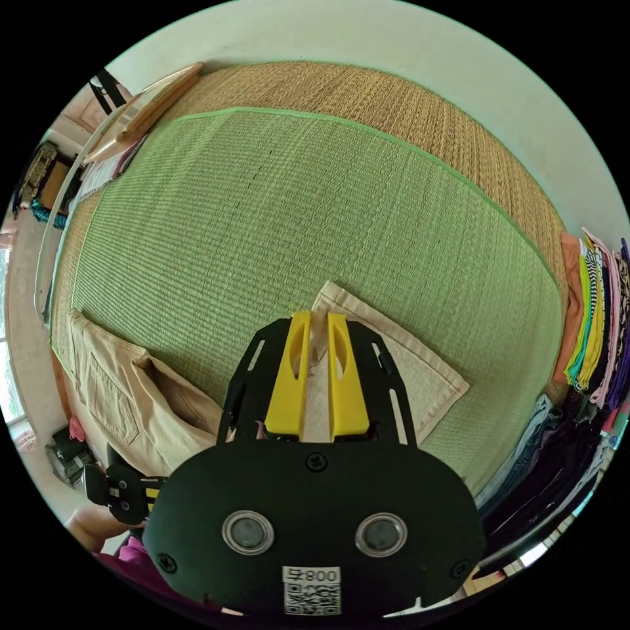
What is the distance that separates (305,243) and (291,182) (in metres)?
0.094

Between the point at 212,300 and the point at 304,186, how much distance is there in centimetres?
19.1

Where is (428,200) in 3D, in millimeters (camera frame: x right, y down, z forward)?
(162, -176, 207)

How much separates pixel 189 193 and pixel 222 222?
9.8 cm

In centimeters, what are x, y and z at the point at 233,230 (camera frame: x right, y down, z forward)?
(-11.1, -12.0, 21.1)

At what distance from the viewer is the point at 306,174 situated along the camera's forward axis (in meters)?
0.204

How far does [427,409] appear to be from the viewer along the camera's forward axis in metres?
0.221

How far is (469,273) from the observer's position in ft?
0.698

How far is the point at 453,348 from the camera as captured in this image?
0.218 meters

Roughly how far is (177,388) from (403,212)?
0.395m

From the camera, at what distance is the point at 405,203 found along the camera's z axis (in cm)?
20.7

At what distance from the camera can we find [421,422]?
22.3cm

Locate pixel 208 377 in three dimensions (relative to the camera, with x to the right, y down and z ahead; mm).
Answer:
(-152, 77, 223)

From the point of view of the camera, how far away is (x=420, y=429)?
22.3cm

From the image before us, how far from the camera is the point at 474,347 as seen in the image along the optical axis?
0.716 ft

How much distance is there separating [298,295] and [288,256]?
1.91 inches

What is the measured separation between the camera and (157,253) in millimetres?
215

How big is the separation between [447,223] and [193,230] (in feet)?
1.218
